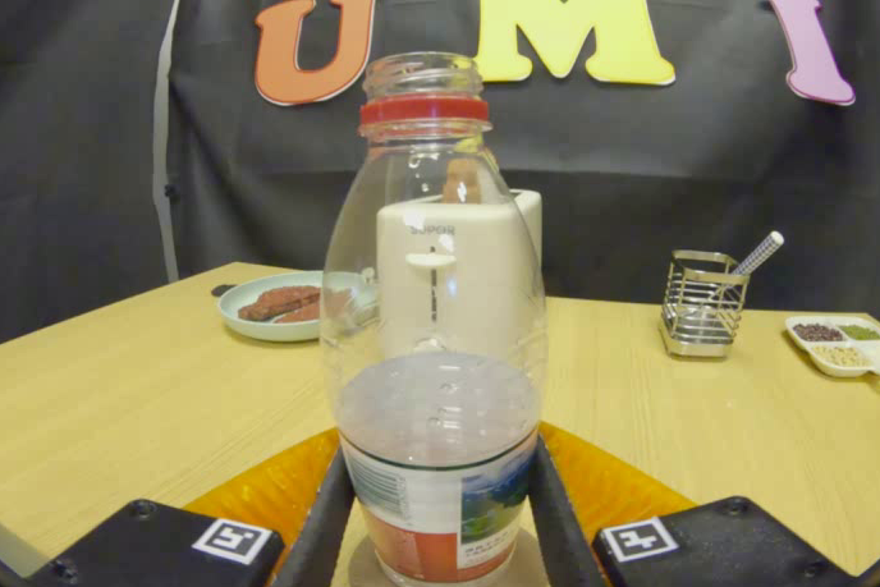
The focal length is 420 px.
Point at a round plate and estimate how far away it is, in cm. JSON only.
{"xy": [269, 330], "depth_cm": 40.4}
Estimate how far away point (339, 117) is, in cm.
68.6
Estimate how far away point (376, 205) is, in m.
0.096
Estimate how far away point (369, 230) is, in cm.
9.5
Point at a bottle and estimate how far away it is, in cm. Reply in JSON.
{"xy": [434, 292], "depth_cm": 9.2}
